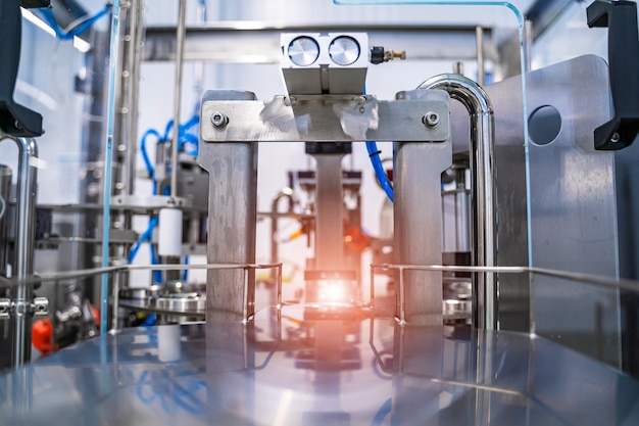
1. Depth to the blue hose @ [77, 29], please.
103.6 centimetres
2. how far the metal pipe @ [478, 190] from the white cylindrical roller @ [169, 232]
52.1 centimetres
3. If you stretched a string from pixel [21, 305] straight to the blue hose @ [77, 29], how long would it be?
49.7 centimetres
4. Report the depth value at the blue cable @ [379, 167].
83.0 centimetres
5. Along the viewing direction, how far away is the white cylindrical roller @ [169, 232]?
100.0 centimetres
